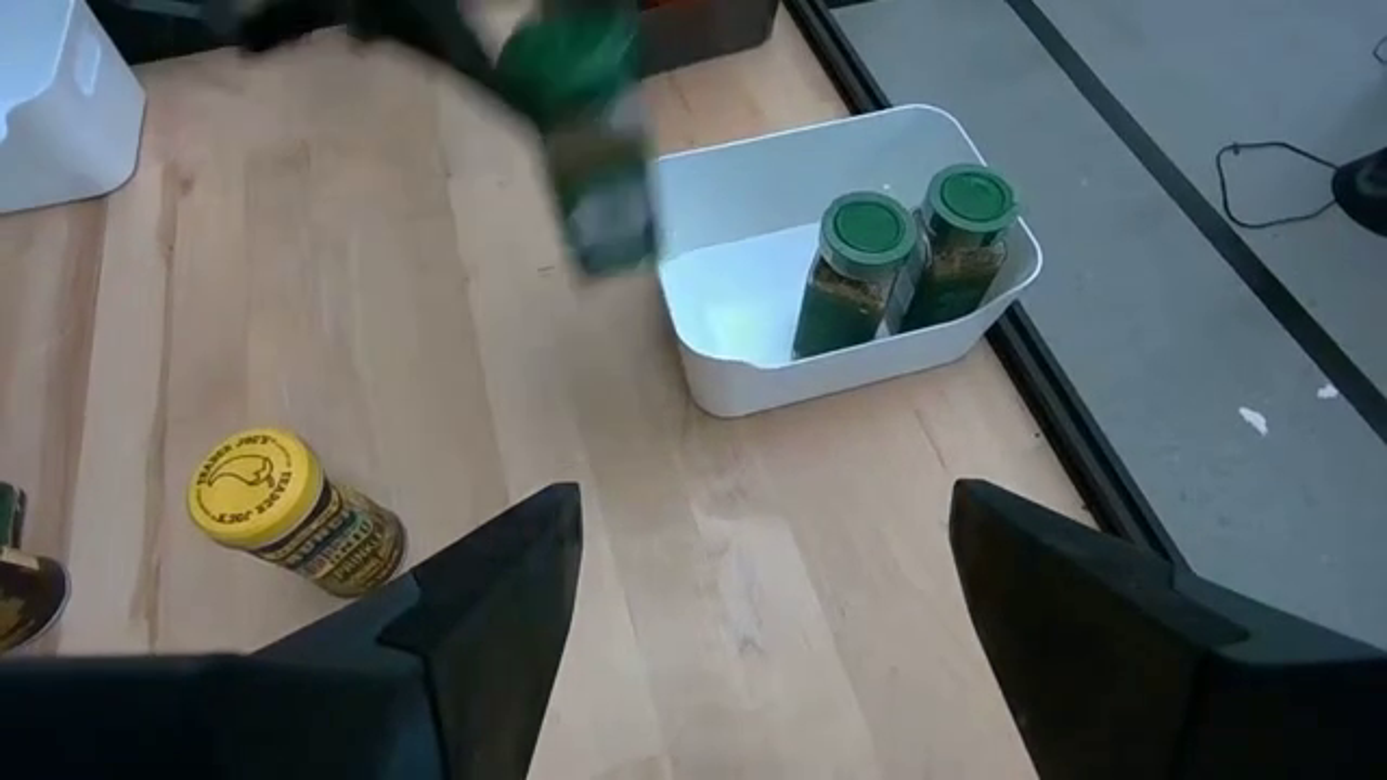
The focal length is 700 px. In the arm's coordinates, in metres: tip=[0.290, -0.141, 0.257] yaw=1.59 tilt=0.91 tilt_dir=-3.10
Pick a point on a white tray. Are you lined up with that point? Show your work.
White tray: at (748, 191)
Where the gripper would land, going straight down: (733, 718)
Gap right in the image ≈ 0.017 m
Gap up in the image ≈ 0.290 m
Image right, in the arm's axes = (cos(yaw), sin(yaw)) = (cos(1.59), sin(1.59)) = (-0.019, 1.000)
Image up, in the arm's axes = (-sin(yaw), cos(yaw)) = (-1.000, -0.019)
Move = gap right × image right + gap up × image up = 0.017 × (-0.019, 1.000) + 0.290 × (-1.000, -0.019) = (-0.290, 0.011) m
Goal = tip + move = (0.290, -0.141) + (-0.290, 0.011) = (0.000, -0.130) m
Length of the move = √((-0.290)² + 0.011²) = 0.290 m
Lined up (within 0.02 m)? 0.290 ≥ 0.02, so no
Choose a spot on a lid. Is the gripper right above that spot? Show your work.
Lid: at (256, 479)
Where the gripper would land, going straight down: (733, 718)
Gap right in the image ≈ -0.190 m
Gap up in the image ≈ 0.074 m
Image right, in the arm's axes = (cos(yaw), sin(yaw)) = (cos(1.59), sin(1.59)) = (-0.019, 1.000)
Image up, in the arm's axes = (-sin(yaw), cos(yaw)) = (-1.000, -0.019)
Move = gap right × image right + gap up × image up = -0.190 × (-0.019, 1.000) + 0.074 × (-1.000, -0.019) = (-0.070, -0.191) m
Goal = tip + move = (0.290, -0.141) + (-0.070, -0.191) = (0.220, -0.332) m
Length of the move = √((-0.070)² + (-0.191)²) = 0.203 m
Lined up (within 0.02 m)? 0.203 ≥ 0.02, so no
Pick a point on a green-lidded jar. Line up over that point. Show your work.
Green-lidded jar: at (870, 230)
Where the gripper would land, going straight down: (733, 718)
Gap right in the image ≈ 0.069 m
Gap up in the image ≈ 0.197 m
Image right, in the arm's axes = (cos(yaw), sin(yaw)) = (cos(1.59), sin(1.59)) = (-0.019, 1.000)
Image up, in the arm's axes = (-sin(yaw), cos(yaw)) = (-1.000, -0.019)
Move = gap right × image right + gap up × image up = 0.069 × (-0.019, 1.000) + 0.197 × (-1.000, -0.019) = (-0.198, 0.065) m
Goal = tip + move = (0.290, -0.141) + (-0.198, 0.065) = (0.092, -0.076) m
Length of the move = √((-0.198)² + 0.065²) = 0.208 m
Lined up already (within 0.02 m)? 0.208 ≥ 0.02, so no
